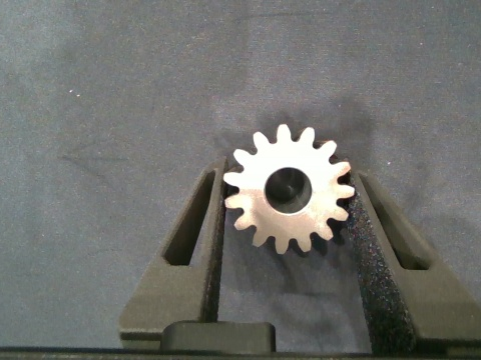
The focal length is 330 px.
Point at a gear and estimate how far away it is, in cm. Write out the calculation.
Position in the image: (278, 204)
Opposite edges: (283, 124), (293, 238)
Apparent size = sqrt((293 - 283)^2 + (238 - 124)^2) = 114 px
Physical size: about 3.8 cm
Depth = focal length * physical size / apparent size = 330 * 3.8 / 114 = 11.0 cm
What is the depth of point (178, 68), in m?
0.125
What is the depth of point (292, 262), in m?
0.133
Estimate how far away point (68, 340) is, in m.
0.140
